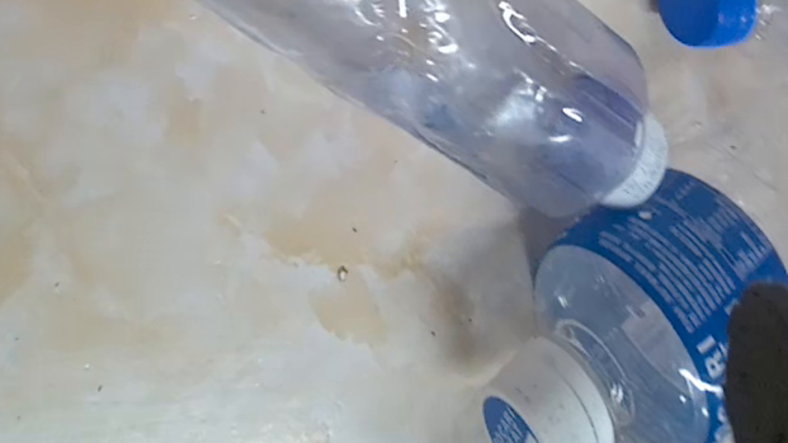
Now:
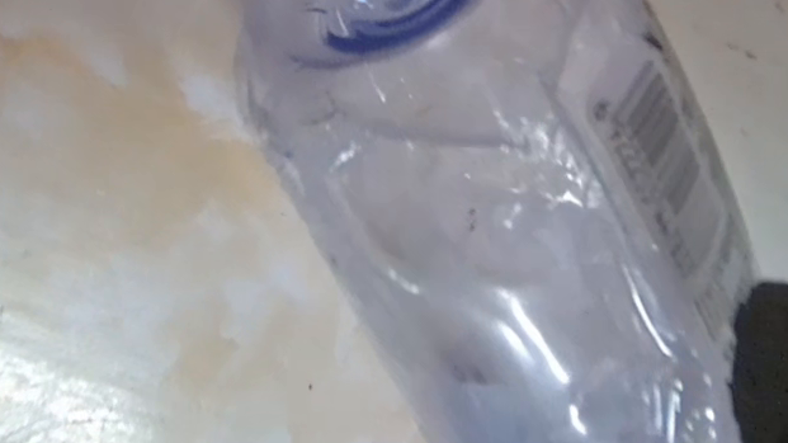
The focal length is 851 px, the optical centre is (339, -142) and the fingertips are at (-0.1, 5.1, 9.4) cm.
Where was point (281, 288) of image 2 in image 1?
[211, 59]
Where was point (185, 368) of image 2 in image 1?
[176, 126]
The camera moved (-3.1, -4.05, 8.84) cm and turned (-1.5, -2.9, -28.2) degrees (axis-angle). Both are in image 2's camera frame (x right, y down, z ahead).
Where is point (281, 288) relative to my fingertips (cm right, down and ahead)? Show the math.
In image 1: (211, 59)
Lens distortion: small
Without the rotation = (211, 59) rotated by (1.5, 2.9, 28.2) degrees = (180, -38)
Shift in y = -38 - 288 = -326 px
Pixels from centre = -38 - (-142) = 104 px
Depth = (focal length * move down - pixels from centre * move ahead) / shift = (851 * (-4.05) - 104 * 8.84) / (-326) = (-3446.55 - 919.36) / (-326) = -4365.91 / (-326) = 13.4 cm
Right of the camera: about -0.9 cm
Down from the camera: about 6.4 cm
From the fingertips = (right, down, depth) - fingertips = (-0.9, 6.4, 13.4) - (-0.1, 5.1, 9.4) = (-0.8, 1.3, 4.0) cm
Is that point where the fingertips would close? no
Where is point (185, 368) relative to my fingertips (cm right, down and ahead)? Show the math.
In image 1: (176, 126)
Lens distortion: small
Without the rotation = (176, 126) rotated by (1.5, 2.9, 28.2) degrees = (120, 3)
Shift in y = 3 - 368 = -365 px
Pixels from centre = 3 - (-142) = 145 px
Depth = (focal length * move down - pixels from centre * move ahead) / shift = (851 * (-4.05) - 145 * 8.84) / (-365) = (-3446.55 - 1281.8) / (-365) = -4728.35 / (-365) = 13.0 cm
Right of the camera: about -2.4 cm
Down from the camera: about 7.3 cm
From the fingertips = (right, down, depth) - fingertips = (-2.4, 7.3, 13.0) - (-0.1, 5.1, 9.4) = (-2.3, 2.2, 3.6) cm
Is that point where the fingertips would close? no
